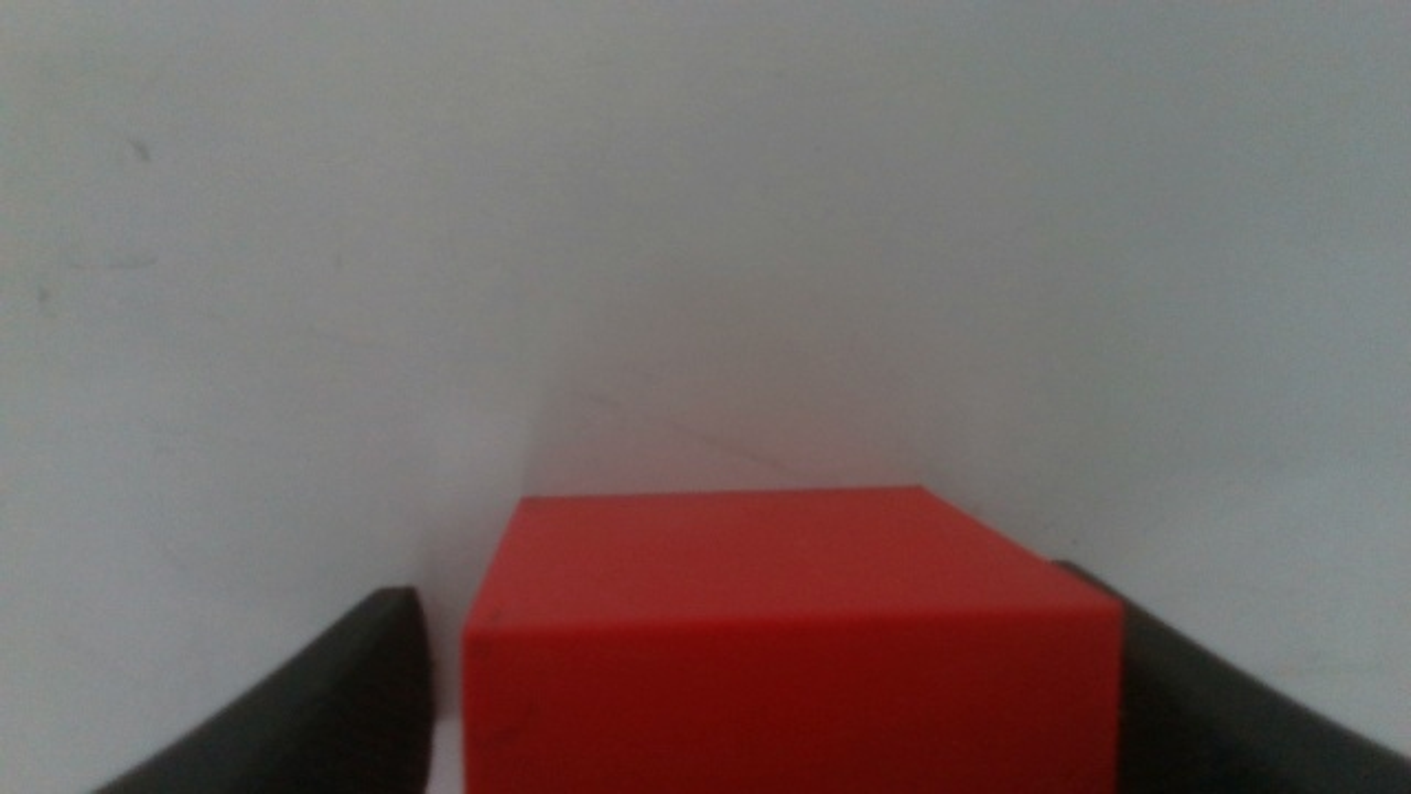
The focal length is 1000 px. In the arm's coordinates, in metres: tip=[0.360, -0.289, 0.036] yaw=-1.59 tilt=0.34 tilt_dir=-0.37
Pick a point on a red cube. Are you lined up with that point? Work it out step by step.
Red cube: at (788, 640)
Spot straight below the gripper: (747, 641)
Error right in the picture ~ -0.001 m
Error up in the picture ~ 0.011 m
Picture right, in the arm's axes = (cos(yaw), sin(yaw)) = (cos(-1.59), sin(-1.59)) = (-0.019, -1.000)
Picture up, in the arm's axes = (-sin(yaw), cos(yaw)) = (1.000, -0.019)
Move = error right * picture right + error up * picture up = -0.001 * (-0.019, -1.000) + 0.011 * (1.000, -0.019) = (0.011, 0.001) m
Target = tip + move = (0.360, -0.289) + (0.011, 0.001) = (0.371, -0.288) m
Distance to move = sqrt(0.011**2 + 0.001**2) = 0.011 m
Lined up (within 0.02 m)? 0.011 < 0.02, so yes
